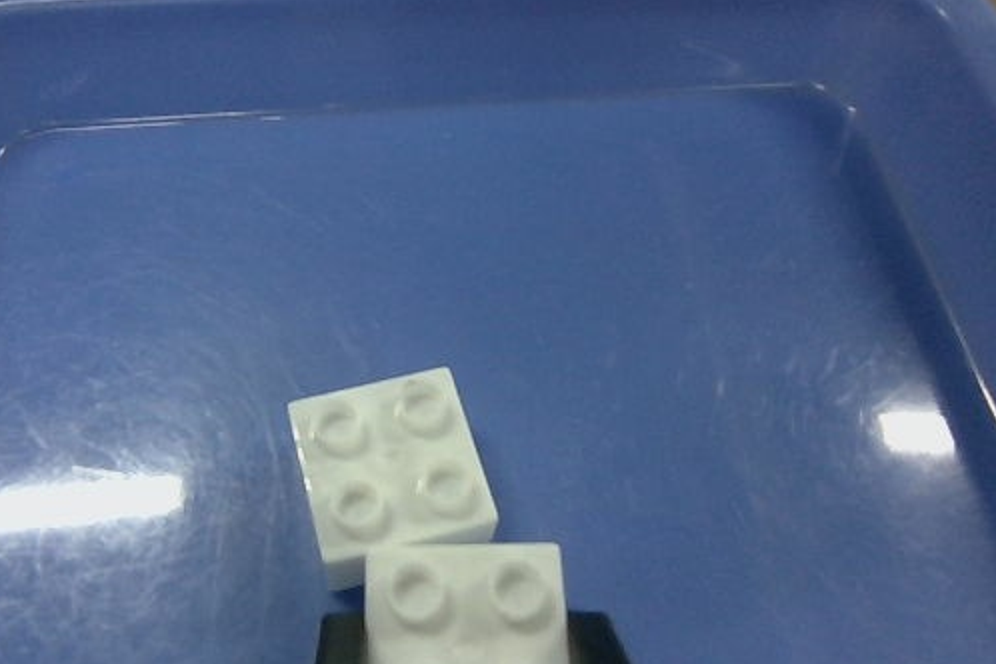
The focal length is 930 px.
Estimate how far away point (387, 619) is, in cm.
15.0
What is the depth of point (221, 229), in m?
0.220
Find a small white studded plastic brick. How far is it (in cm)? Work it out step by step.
Pixel: (389, 461)
Edges: (308, 497), (477, 455)
Span in pixels = √((477 - 308)² + (497 - 455)²) = 174 px
Real span ≈ 3.1 cm
Distance from the camera = focal length · real span / span in pixels = 930 · 3.1 / 174 = 16.6 cm
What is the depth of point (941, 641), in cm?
17.6
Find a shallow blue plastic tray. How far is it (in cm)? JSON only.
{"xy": [693, 197], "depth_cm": 22.9}
